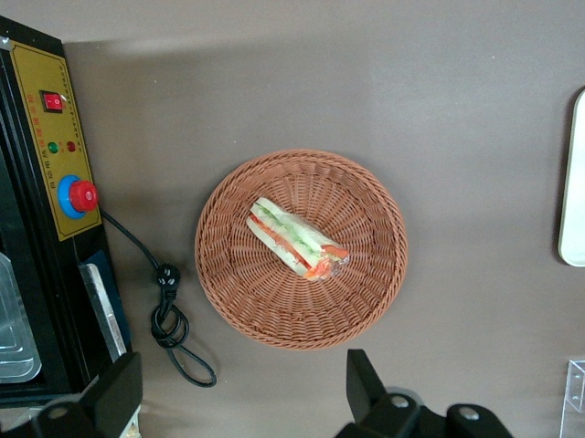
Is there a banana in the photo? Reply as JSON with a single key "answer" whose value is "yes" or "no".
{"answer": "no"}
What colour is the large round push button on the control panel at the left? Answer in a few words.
Red
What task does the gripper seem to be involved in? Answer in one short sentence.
It seems to be picking up or placing a wrapped sandwich in a wicker basket.
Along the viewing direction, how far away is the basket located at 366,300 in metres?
0.525
